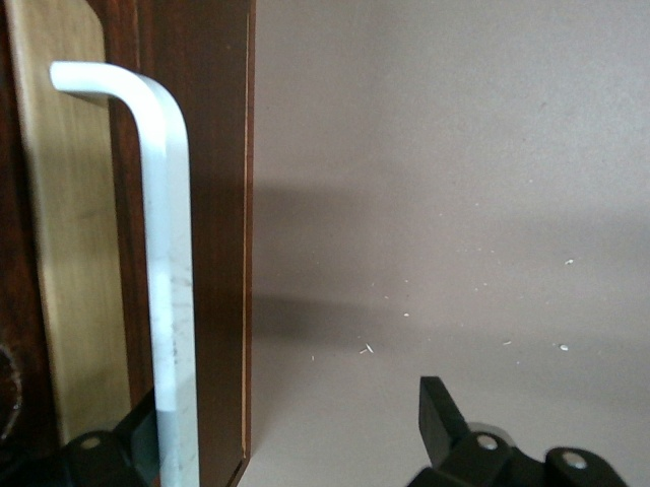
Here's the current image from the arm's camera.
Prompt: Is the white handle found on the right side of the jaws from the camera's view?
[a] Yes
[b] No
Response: b

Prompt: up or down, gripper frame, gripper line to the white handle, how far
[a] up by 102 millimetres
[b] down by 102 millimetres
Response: a

